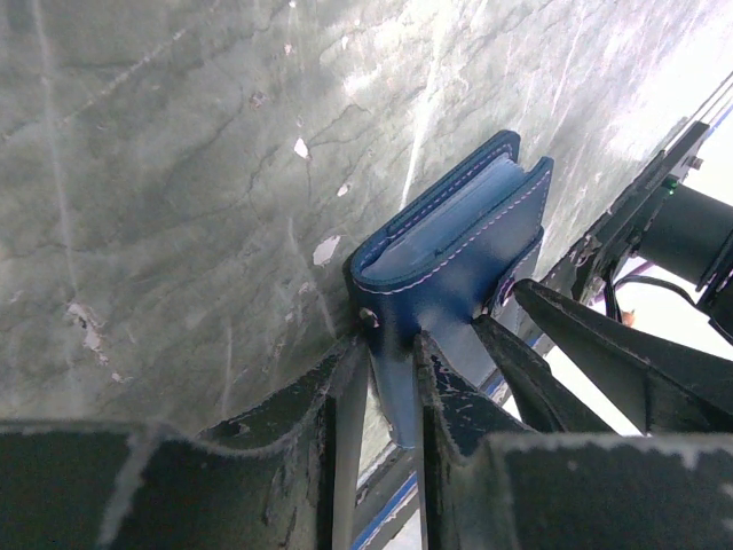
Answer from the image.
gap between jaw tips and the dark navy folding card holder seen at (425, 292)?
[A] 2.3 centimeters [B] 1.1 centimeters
A
